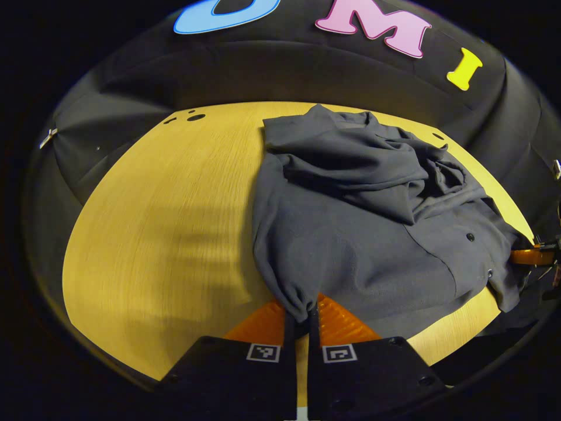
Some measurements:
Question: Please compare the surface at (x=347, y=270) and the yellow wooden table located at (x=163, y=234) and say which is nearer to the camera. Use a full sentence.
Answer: Of the surface at (x=347, y=270) and the yellow wooden table located at (x=163, y=234), nearest the camera position is the surface at (x=347, y=270).

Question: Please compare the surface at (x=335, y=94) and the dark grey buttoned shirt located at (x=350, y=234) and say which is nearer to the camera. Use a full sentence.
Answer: Of the surface at (x=335, y=94) and the dark grey buttoned shirt located at (x=350, y=234), nearest the camera position is the dark grey buttoned shirt located at (x=350, y=234).

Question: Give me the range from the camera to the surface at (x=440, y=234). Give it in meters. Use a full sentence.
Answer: Along the camera's viewing axis, the surface at (x=440, y=234) is 0.170 meters out.

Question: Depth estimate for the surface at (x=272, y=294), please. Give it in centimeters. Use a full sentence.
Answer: From where the picture was taken, the surface at (x=272, y=294) is about 14.4 centimeters away.

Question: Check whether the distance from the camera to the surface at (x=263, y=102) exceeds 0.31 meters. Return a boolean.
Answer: True

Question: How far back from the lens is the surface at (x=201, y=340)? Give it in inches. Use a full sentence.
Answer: The distance from the camera to the surface at (x=201, y=340) is 2.5 inches.

